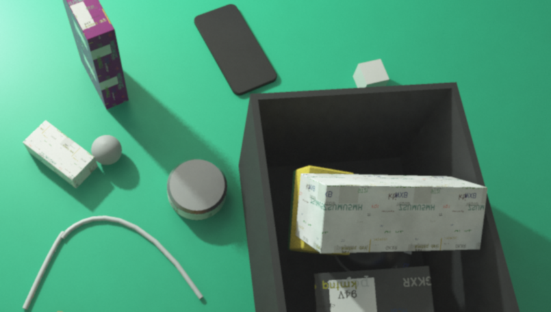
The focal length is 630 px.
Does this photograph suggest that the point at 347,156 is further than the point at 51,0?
No

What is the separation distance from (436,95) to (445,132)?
0.050 meters

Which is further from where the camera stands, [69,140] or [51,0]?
[51,0]

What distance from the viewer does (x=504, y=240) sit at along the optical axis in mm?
945

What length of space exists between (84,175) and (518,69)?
73.3 cm

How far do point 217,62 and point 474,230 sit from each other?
1.608ft

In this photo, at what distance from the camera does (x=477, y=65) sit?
3.506 feet

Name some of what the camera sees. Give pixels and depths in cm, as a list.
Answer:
- can (197, 188): 88.4 cm
- box (389, 213): 67.1 cm
- phone (235, 49): 101.4 cm

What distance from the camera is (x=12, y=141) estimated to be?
91.6cm

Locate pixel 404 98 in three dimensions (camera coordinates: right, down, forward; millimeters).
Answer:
(162, -72, 789)

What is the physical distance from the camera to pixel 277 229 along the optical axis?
2.977ft

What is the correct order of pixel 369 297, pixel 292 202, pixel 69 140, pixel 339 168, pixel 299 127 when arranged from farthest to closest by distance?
pixel 339 168 > pixel 69 140 > pixel 299 127 > pixel 292 202 > pixel 369 297

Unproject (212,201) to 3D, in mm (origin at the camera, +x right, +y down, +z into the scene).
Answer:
(-88, 64, 879)

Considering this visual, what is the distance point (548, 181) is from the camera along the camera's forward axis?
3.264 ft

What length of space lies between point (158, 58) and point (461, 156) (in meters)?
0.499

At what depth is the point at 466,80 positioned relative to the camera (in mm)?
1053

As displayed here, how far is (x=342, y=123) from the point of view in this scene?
0.833m

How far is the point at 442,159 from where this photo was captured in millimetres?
822
